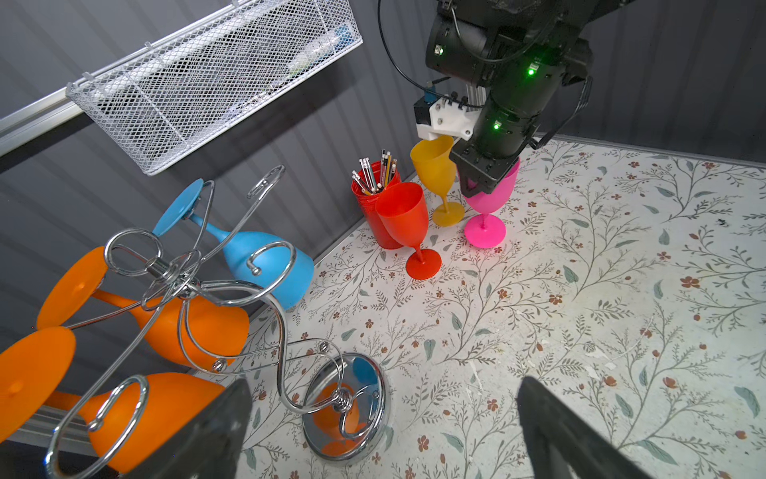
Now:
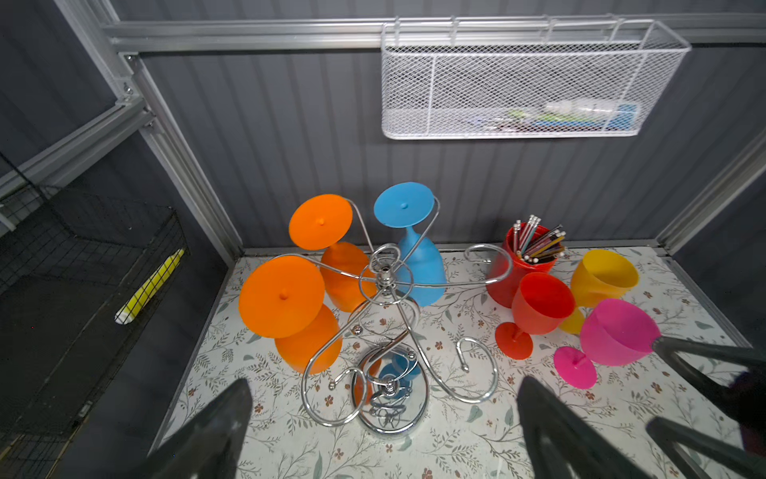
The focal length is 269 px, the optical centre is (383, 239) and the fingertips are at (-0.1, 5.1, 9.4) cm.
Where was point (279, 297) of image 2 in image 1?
[9, 396]
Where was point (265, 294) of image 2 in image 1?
out of view
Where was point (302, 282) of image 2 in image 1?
[42, 359]
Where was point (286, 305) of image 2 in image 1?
[16, 403]
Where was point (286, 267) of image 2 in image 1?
[14, 358]
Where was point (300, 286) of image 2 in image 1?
[39, 366]
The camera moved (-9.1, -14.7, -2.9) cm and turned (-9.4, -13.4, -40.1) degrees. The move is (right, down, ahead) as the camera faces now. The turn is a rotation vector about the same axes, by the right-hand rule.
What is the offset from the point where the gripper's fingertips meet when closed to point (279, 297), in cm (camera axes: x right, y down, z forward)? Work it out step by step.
In image 1: (9, 396)
Lens distortion: small
With the camera's turn undone = (9, 396) rotated by (9.4, 13.4, 40.1) degrees = (153, 128)
Disparity in y = 128 - 297 = -169 px
Pixels from centre = 128 - 239 = -111 px
Depth = (focal length × move down - pixels from centre × move ahead) / disparity = (269 × (-14.7) - (-111) × (-2.9)) / (-169) = (-3954.3 - 321.9) / (-169) = -4276.2 / (-169) = 25.3 cm
Right of the camera ≈ -9.8 cm
Down from the camera ≈ 5.0 cm
From the fingertips = (right, down, depth) - fingertips = (-9.8, 5.0, 25.3) - (-0.1, 5.1, 9.4) = (-9.7, -0.1, 15.9) cm
If I closed now, would that point be between the fingertips? no
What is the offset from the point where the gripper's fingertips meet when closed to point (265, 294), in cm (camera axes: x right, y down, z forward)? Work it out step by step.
In image 1: out of view, so can't triangulate
Depth ≈ 24.9 cm
Right of the camera ≈ -10.9 cm
Down from the camera ≈ 4.7 cm
From the fingertips = (right, down, depth) - fingertips = (-10.9, 4.7, 24.9) - (-0.1, 5.1, 9.4) = (-10.8, -0.4, 15.5) cm
If I closed now, would that point be between the fingertips? no
